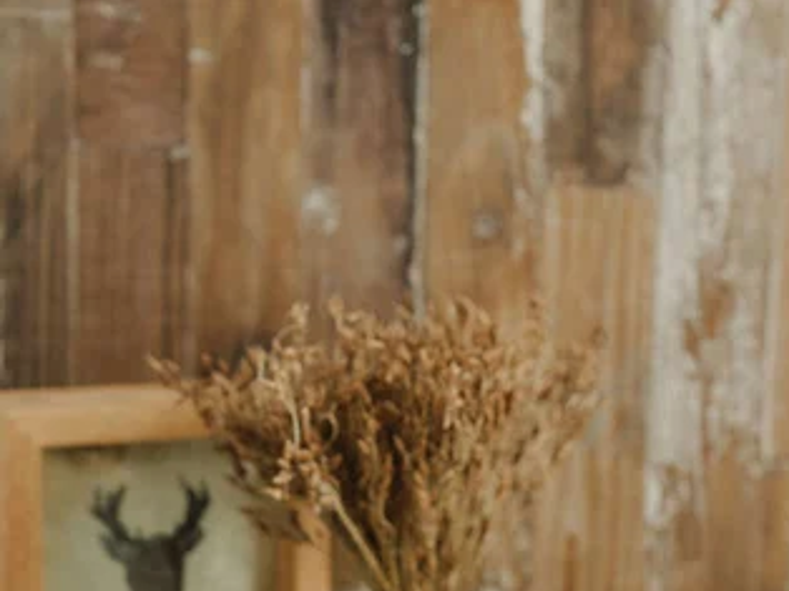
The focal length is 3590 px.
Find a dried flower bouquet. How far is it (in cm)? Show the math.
Position in the image: (395, 443)
Edges: (154, 368), (561, 453)
Size in the image = √((561 - 154)² + (453 - 368)²) = 416 px
Real size ≈ 13.7 cm
Distance = focal length × real size / size in the image = 3590 × 13.7 / 416 = 118.2 cm
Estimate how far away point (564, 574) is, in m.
1.322
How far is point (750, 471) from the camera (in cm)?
131.6
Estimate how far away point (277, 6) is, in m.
1.256
